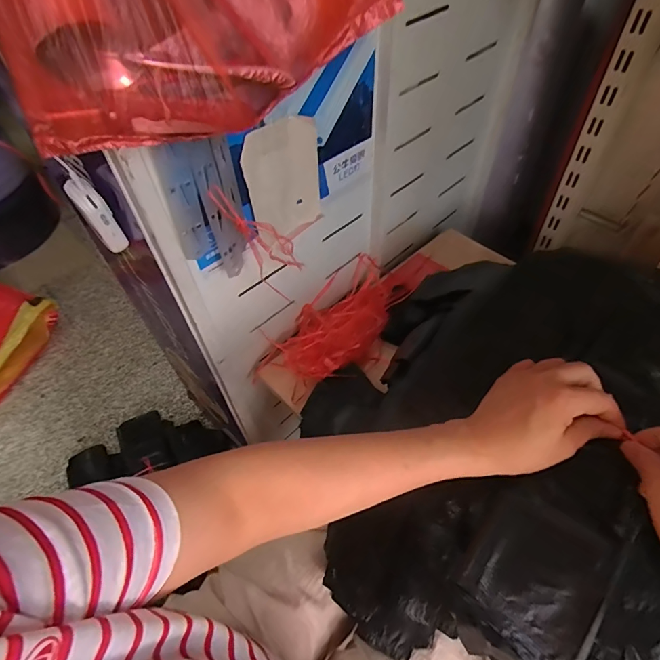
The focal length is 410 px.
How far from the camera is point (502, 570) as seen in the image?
1.050 ft

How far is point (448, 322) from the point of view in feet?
1.680

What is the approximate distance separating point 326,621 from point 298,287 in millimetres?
436

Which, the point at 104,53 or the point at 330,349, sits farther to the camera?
the point at 330,349

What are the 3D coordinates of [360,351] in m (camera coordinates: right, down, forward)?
(0.050, 0.034, 0.663)

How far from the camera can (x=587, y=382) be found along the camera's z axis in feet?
1.175

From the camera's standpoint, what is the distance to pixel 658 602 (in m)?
0.309

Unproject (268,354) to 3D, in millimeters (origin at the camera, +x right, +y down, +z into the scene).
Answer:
(-100, 39, 669)

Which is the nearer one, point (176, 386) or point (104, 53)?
point (104, 53)

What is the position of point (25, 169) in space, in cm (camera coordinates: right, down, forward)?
(-101.6, -53.5, 137.6)

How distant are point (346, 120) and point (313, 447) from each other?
15.80 inches

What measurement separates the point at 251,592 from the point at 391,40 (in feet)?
2.132

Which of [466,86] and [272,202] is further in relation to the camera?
[466,86]

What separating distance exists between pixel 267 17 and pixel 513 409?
35.3 cm

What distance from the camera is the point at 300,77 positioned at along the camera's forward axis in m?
0.348

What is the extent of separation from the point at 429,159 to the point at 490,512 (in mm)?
572

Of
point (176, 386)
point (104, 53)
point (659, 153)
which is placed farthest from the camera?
point (176, 386)

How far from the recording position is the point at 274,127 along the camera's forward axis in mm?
442

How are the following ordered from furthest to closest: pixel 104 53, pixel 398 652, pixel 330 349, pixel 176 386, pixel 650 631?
pixel 176 386
pixel 330 349
pixel 398 652
pixel 650 631
pixel 104 53

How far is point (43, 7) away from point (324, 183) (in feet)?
1.152

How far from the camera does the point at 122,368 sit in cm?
122.4

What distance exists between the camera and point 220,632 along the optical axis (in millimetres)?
276

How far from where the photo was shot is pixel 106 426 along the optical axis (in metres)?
1.097
